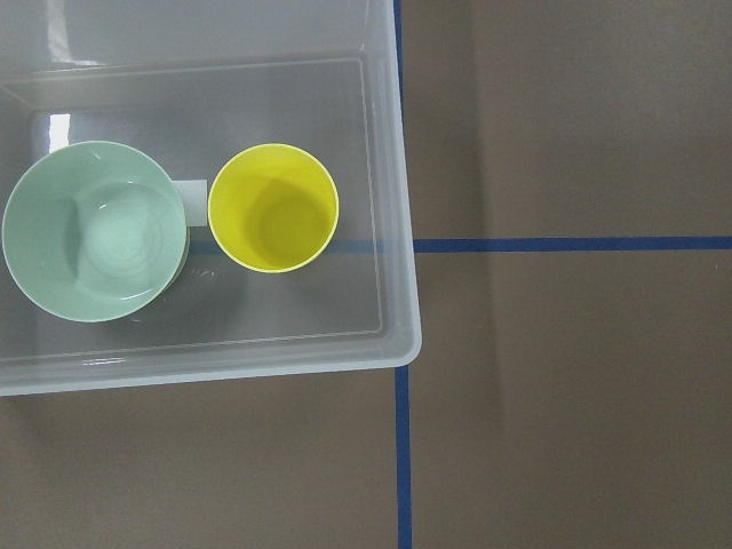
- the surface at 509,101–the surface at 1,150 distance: 38.5 centimetres.
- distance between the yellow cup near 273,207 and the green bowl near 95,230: 13.1 centimetres.
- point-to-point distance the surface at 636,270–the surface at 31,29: 45.8 centimetres.
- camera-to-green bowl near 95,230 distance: 38.9 centimetres.
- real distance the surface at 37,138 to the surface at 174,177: 10.8 centimetres.
